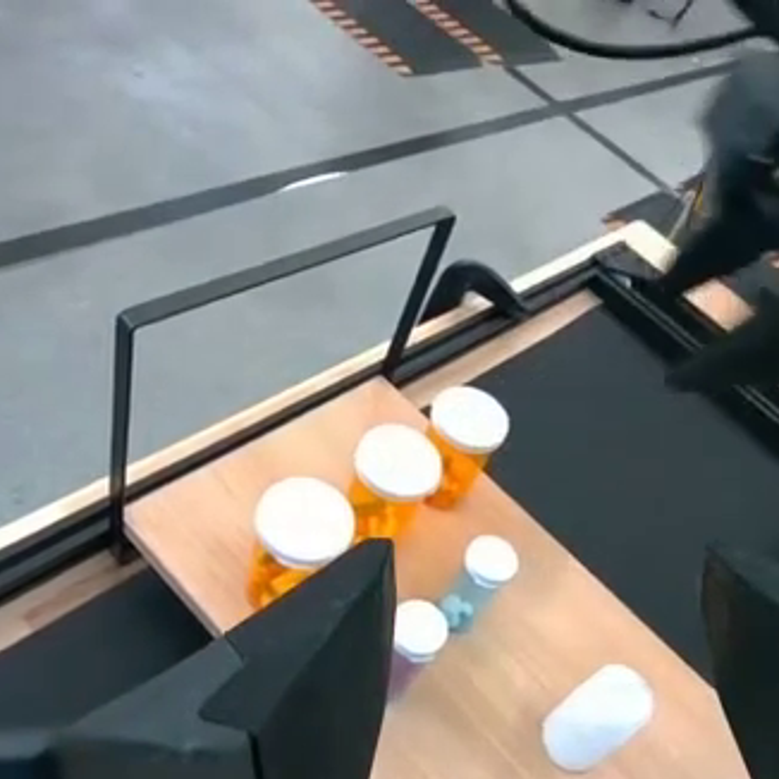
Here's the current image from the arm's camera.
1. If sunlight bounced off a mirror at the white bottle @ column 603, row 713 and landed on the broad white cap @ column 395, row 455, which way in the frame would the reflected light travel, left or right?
Left.
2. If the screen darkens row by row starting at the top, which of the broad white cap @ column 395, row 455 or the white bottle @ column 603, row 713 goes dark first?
The broad white cap.
